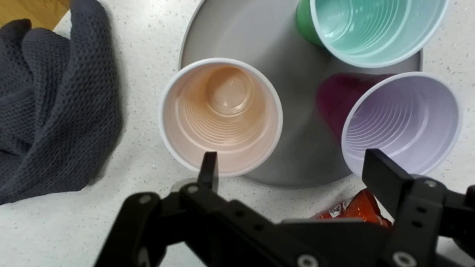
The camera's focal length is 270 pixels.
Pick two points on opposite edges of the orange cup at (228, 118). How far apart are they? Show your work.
True size ≈ 9.0 cm
Opposite edges: (160, 104), (281, 129)
Size in the image = √((281 − 160)² + (129 − 104)²) = 124 px
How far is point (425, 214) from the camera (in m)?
0.086
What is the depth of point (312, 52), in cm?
30.1
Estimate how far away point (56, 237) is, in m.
0.379
